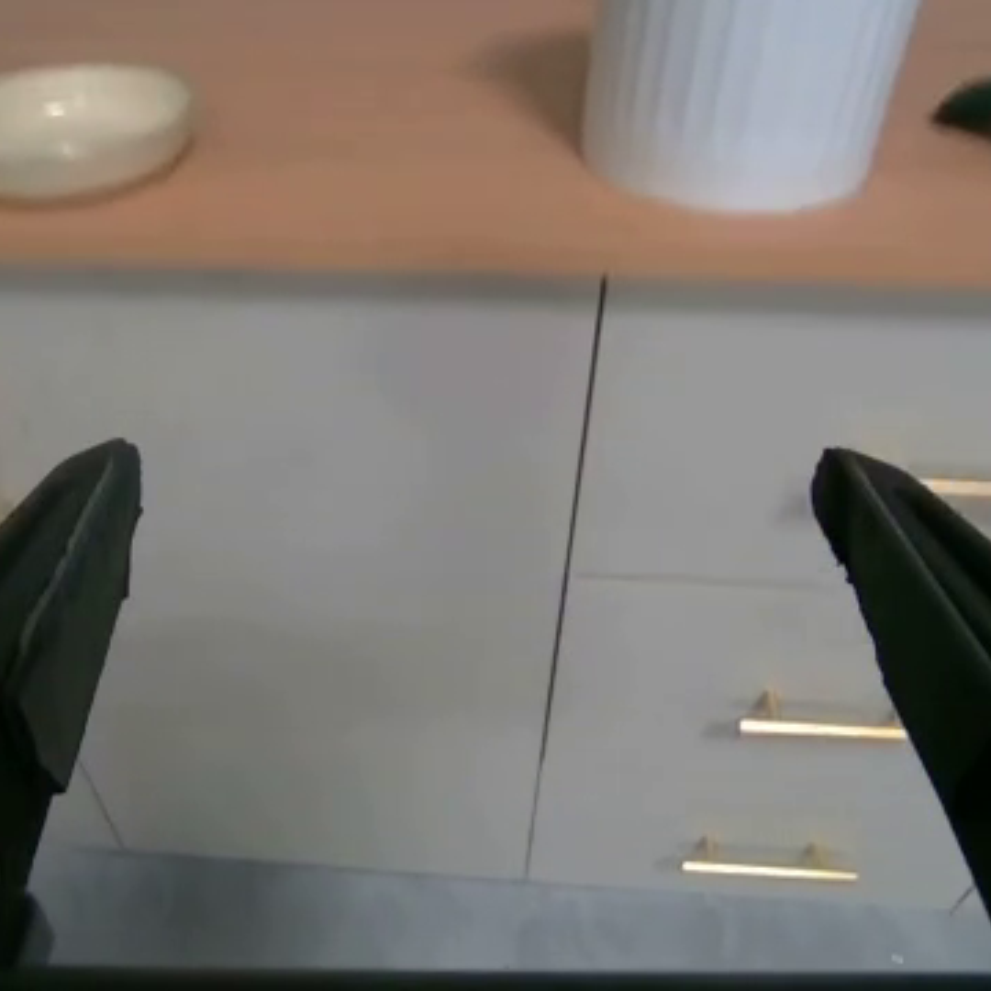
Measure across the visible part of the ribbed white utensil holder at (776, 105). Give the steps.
Physical span ≈ 13.3 cm
Edges: (587, 105), (887, 105)
Apparent span = 887 - 587 = 300 px
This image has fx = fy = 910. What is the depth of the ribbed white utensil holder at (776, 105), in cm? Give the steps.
Depth = focal length × physical span / apparent span = 910 × 13.3 / 300 = 40.3 cm
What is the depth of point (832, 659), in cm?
61.6
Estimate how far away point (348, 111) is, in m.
0.515
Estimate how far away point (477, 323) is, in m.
0.439
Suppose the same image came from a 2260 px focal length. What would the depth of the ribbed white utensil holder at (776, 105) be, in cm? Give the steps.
Depth = focal length × physical span / apparent span = 2260 × 13.3 / 300 = 100.2 cm
